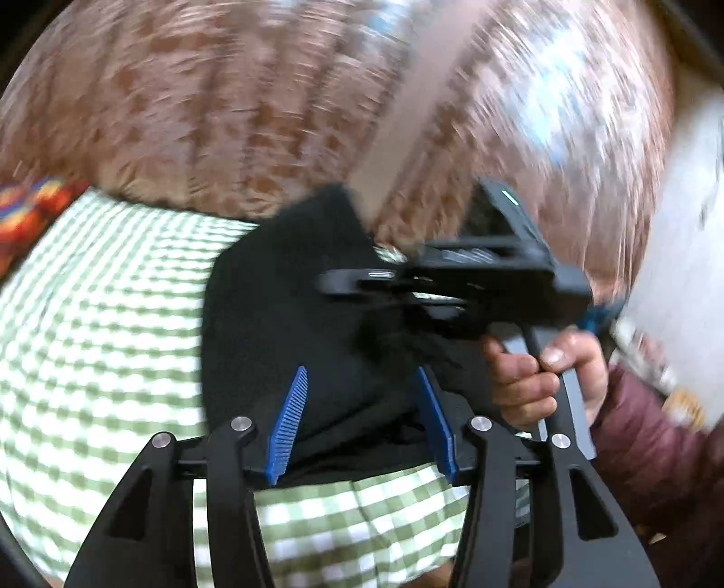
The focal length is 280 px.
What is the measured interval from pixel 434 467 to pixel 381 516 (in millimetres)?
76

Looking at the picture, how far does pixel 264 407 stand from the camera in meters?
0.08

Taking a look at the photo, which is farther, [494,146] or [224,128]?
[494,146]

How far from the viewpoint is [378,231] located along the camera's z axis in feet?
2.08

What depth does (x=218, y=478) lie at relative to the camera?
0.05 meters

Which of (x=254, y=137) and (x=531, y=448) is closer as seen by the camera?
(x=531, y=448)

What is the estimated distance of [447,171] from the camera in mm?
543

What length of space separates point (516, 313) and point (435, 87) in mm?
477

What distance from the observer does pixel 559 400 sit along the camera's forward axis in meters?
0.13

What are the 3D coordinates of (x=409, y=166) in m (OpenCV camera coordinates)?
(0.095, -0.276, 0.514)

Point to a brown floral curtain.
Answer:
(226, 113)

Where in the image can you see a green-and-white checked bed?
(91, 317)

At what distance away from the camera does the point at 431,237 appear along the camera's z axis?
68.7 centimetres

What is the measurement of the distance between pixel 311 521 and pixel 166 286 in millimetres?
302

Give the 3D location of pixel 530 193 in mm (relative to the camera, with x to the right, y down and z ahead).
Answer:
(406, -262, 550)

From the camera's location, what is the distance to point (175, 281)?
0.978 ft

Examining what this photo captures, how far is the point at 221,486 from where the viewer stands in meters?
0.05

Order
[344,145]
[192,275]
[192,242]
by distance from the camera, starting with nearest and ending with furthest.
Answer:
[192,275]
[192,242]
[344,145]

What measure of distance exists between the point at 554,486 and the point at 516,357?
4.28 inches
